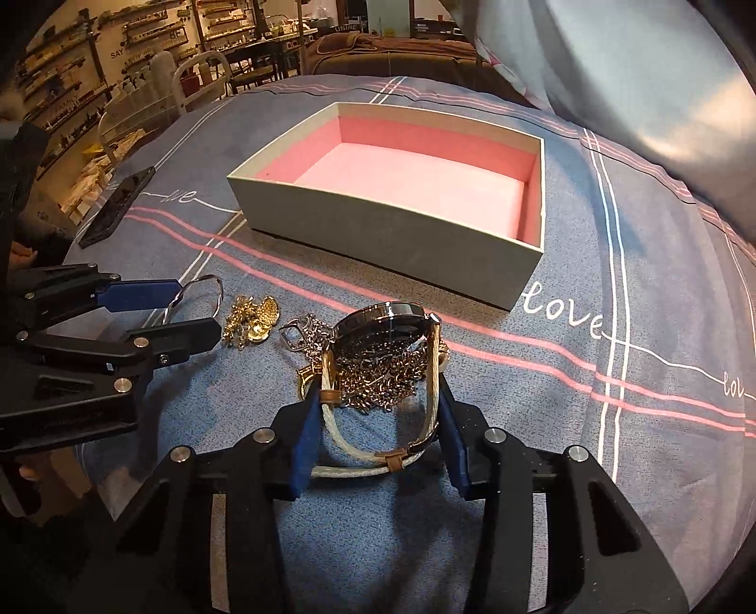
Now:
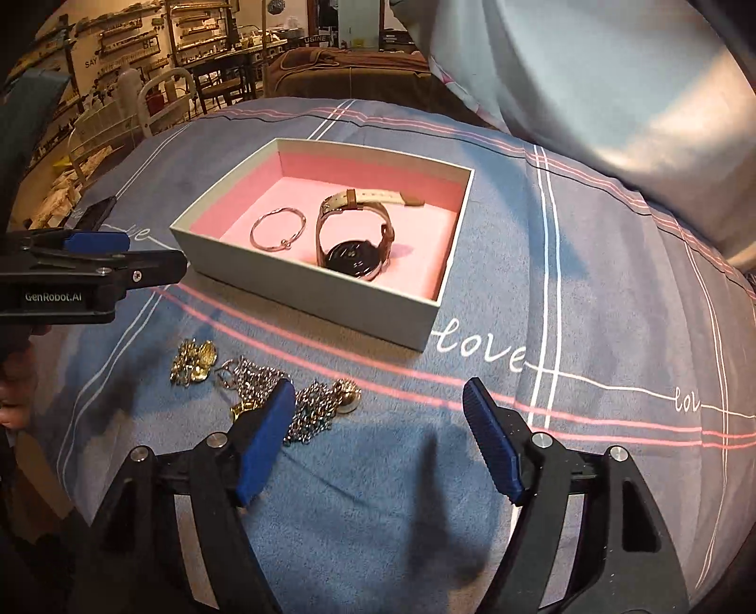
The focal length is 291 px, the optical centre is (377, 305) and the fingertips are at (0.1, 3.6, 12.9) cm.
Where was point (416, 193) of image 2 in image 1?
[483, 161]
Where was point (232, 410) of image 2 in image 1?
[300, 374]
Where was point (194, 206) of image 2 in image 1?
[254, 157]
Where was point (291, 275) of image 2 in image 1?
[370, 220]
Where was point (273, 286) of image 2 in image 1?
[345, 238]
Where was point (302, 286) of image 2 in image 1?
[381, 234]
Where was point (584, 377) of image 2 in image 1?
[651, 351]
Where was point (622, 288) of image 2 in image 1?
[676, 270]
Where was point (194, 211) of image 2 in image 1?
[254, 162]
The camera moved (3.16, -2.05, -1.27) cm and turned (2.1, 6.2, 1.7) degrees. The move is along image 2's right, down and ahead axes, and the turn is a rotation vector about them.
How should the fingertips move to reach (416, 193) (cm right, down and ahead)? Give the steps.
In image 1: (483, 161)
Lens distortion: too large to triangulate
Estimated depth ≈ 25.2 cm
Right of the camera ≈ 3.6 cm
Down from the camera ≈ -10.3 cm
Offset = (right, down, depth) − fingertips = (3.6, -10.3, 25.2) − (0.1, 3.6, 12.9) = (3.5, -13.9, 12.3) cm
Would the fingertips close on that exact spot? no
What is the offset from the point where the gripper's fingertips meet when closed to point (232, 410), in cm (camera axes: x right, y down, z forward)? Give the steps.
In image 1: (300, 374)
Lens distortion: too large to triangulate
Estimated depth ≈ 15.1 cm
Right of the camera ≈ -8.7 cm
Down from the camera ≈ 6.3 cm
Offset = (right, down, depth) − fingertips = (-8.7, 6.3, 15.1) − (0.1, 3.6, 12.9) = (-8.8, 2.7, 2.2) cm
Would the fingertips close on that exact spot? no
